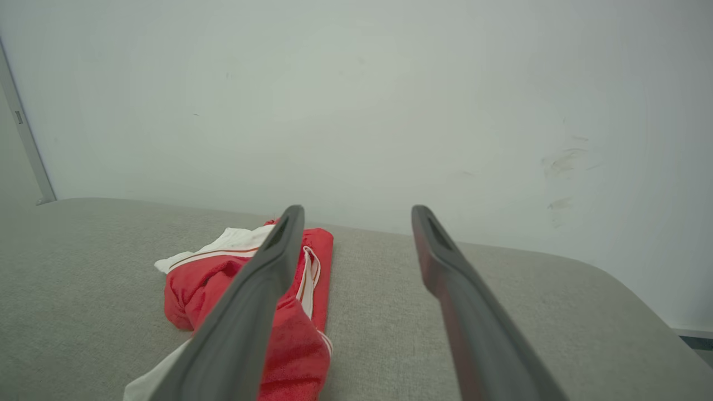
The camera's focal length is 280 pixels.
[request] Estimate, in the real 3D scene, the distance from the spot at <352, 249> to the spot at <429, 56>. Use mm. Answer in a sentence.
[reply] The distance separating the spot at <352, 249> and the spot at <429, 56> is roughly 411 mm.
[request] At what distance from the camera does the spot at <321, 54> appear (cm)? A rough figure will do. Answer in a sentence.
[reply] Along the camera's viewing axis, the spot at <321, 54> is 57 cm out.
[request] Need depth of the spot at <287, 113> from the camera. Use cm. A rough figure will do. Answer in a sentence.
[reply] Seen from the camera, the spot at <287, 113> lies at a depth of 63 cm.
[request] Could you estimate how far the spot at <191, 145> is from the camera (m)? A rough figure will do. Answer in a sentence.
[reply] Along the camera's viewing axis, the spot at <191, 145> is 0.71 m out.
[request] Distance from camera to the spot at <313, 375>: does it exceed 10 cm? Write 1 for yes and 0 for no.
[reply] 1
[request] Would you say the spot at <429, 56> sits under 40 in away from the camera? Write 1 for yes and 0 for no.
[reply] 1
